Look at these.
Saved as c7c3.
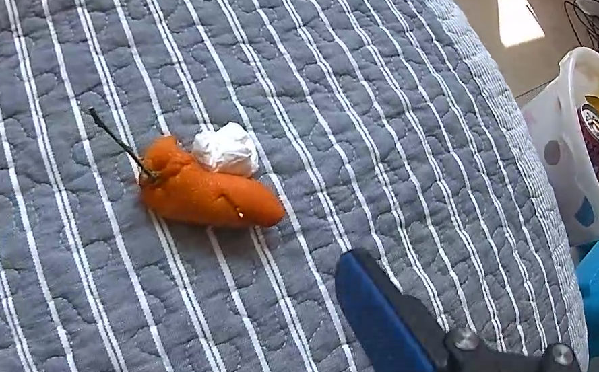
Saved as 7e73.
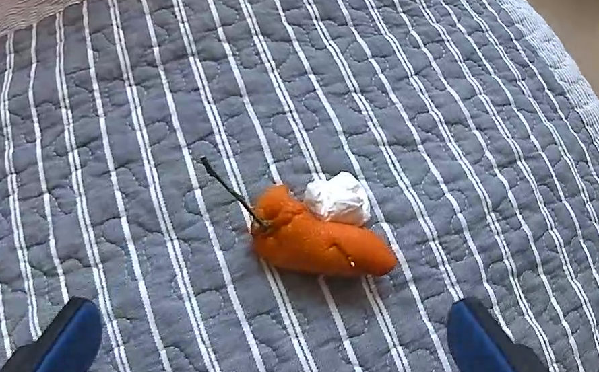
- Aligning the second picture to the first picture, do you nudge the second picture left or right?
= left
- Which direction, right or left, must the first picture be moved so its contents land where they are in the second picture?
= right
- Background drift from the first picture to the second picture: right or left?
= right
